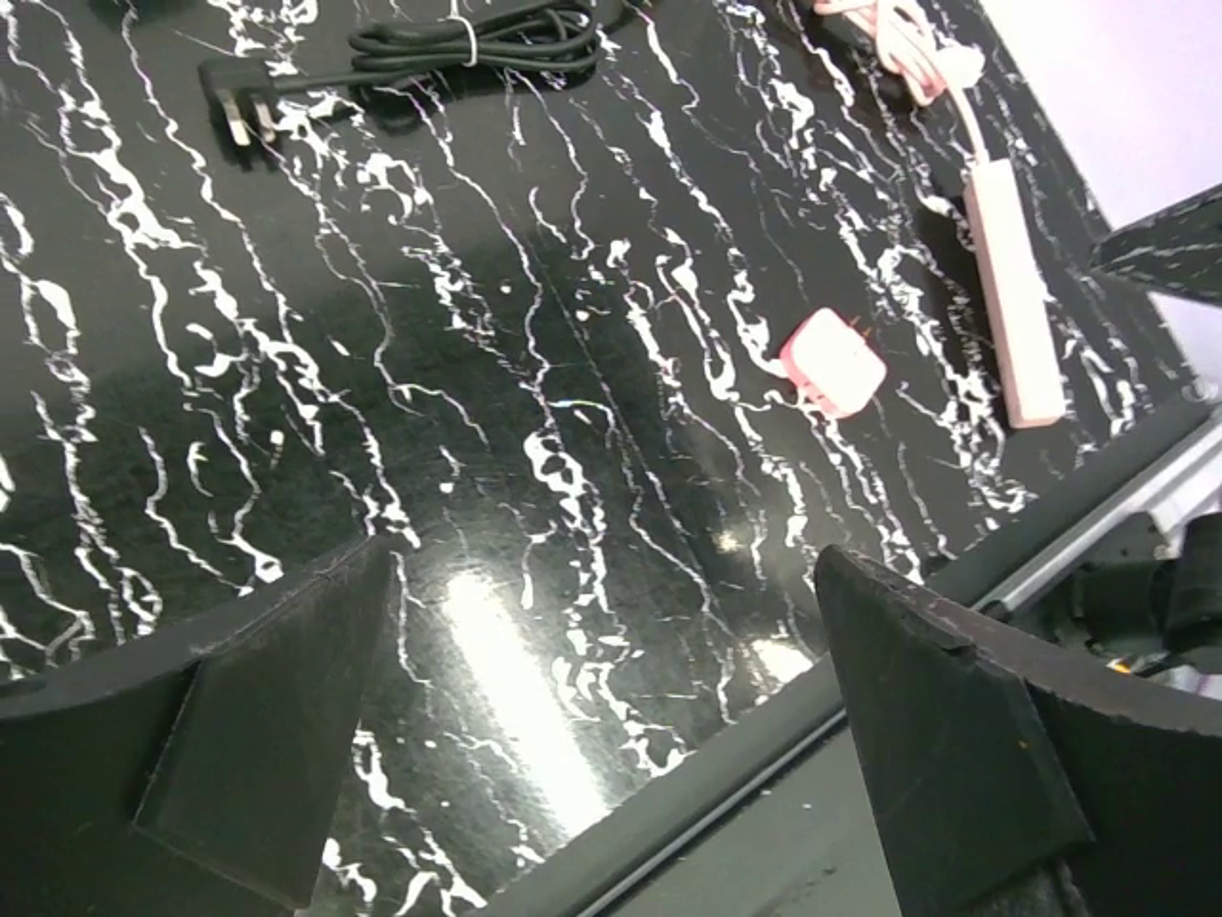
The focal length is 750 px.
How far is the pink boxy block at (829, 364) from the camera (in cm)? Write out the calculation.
Physical size ≈ 6.7 cm
Edge pixels: (794, 333), (869, 398)
Size in pixels = √((869 - 794)² + (398 - 333)²) = 99 px
Depth = focal length × physical size / size in pixels = 750 × 6.7 / 99 = 50.8 cm
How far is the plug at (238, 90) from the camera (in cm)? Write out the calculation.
Physical size ≈ 4.5 cm
Edge pixels: (238, 58), (238, 146)
Size in pixels = 146 - 58 = 88 px
Depth = focal length × physical size / size in pixels = 750 × 4.5 / 88 = 38.4 cm
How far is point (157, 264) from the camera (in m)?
0.383
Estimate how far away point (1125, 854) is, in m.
0.064
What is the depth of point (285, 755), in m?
0.102
